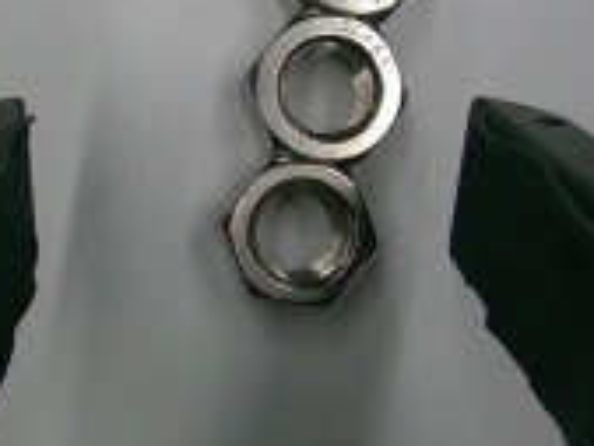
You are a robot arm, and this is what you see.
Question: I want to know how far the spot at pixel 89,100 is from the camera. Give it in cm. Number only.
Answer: 11.6

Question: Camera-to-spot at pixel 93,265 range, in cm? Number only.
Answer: 11.7

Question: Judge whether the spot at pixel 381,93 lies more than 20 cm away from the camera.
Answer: Nope.

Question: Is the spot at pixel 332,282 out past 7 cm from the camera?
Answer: Yep.

